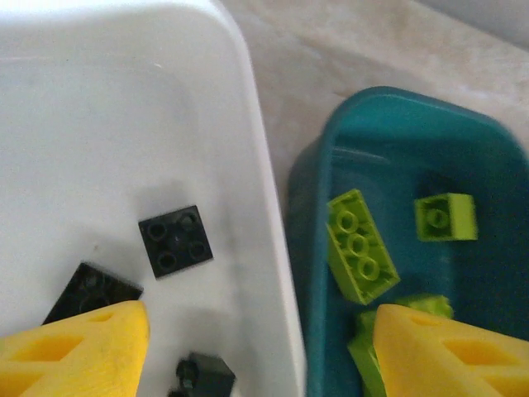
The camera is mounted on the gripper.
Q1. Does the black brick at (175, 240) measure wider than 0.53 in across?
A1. yes

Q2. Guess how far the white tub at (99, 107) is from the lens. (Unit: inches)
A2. Close to 7.2 in.

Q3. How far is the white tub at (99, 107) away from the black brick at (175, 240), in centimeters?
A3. Just about 8.8 cm.

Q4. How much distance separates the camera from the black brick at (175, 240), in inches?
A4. It's roughly 6.7 in from the lens.

